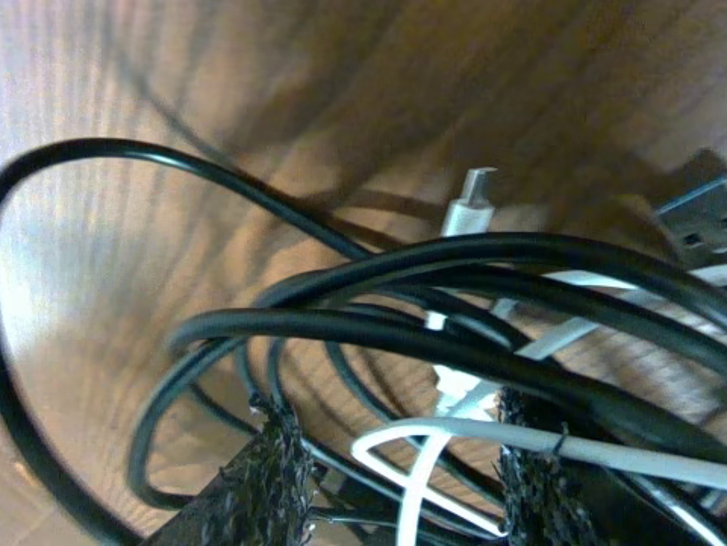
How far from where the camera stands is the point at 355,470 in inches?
7.16

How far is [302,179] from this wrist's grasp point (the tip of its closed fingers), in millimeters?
67

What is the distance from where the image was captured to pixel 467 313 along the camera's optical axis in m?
0.102

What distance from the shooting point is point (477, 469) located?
0.153 m

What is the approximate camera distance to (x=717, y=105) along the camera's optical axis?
0.227 ft

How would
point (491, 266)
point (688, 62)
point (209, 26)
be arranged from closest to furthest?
point (688, 62) → point (491, 266) → point (209, 26)

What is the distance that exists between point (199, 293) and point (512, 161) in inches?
5.04

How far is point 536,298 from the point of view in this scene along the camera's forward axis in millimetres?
87

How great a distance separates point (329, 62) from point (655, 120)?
61 millimetres

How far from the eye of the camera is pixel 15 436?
91 mm

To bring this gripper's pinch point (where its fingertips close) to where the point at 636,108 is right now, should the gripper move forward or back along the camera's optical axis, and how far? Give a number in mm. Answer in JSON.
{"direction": "back", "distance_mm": 20}

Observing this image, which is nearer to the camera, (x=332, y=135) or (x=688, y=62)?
(x=688, y=62)

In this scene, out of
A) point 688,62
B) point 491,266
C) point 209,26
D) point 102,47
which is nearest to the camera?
point 688,62

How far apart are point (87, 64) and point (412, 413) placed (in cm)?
13.9

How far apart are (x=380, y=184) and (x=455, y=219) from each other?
0.020 m

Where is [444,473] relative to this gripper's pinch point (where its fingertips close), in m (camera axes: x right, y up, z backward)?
(0.022, -0.032, -0.067)

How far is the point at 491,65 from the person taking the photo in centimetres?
8.3

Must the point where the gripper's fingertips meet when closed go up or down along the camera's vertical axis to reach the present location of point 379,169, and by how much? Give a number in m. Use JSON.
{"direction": "up", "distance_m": 0.057}

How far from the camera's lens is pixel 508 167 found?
9.2cm

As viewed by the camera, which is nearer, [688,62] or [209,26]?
[688,62]

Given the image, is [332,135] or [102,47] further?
[102,47]

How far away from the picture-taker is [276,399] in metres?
0.188

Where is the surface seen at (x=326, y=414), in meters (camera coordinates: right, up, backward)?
(-0.013, -0.052, -0.181)

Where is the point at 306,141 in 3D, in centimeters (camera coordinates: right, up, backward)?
(-1.3, 3.0, -11.5)

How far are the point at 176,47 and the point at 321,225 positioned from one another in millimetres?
55

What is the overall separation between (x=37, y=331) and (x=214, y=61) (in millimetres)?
273

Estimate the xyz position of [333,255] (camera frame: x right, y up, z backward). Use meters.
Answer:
(-0.008, 0.005, -0.132)
